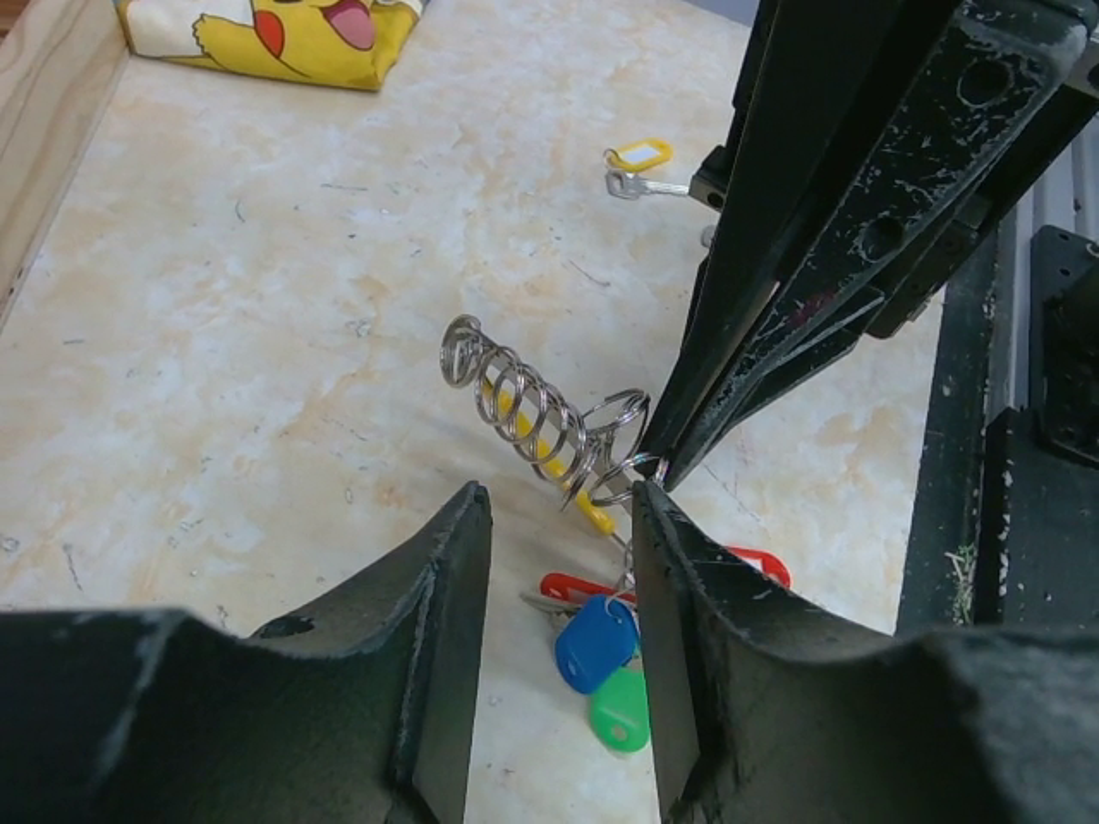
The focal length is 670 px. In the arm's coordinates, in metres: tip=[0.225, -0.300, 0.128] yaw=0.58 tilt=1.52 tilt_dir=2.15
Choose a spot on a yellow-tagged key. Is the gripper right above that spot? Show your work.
Yellow-tagged key: at (644, 160)
Going straight down, the gripper lands at: (523, 657)
Offset right in the image ~ 0.062 m
Offset up in the image ~ 0.306 m
Image right, in the arm's axes = (cos(yaw), sin(yaw)) = (cos(0.58), sin(0.58)) = (0.836, 0.548)
Image up, in the arm's axes = (-sin(yaw), cos(yaw)) = (-0.548, 0.836)
Move = offset right * image right + offset up * image up = 0.062 * (0.836, 0.548) + 0.306 * (-0.548, 0.836) = (-0.116, 0.290) m
New position = tip + move = (0.225, -0.300) + (-0.116, 0.290) = (0.109, -0.010) m
Distance to move = sqrt((-0.116)**2 + 0.290**2) = 0.312 m
Lined up (within 0.02 m)? 0.312 >= 0.02, so no
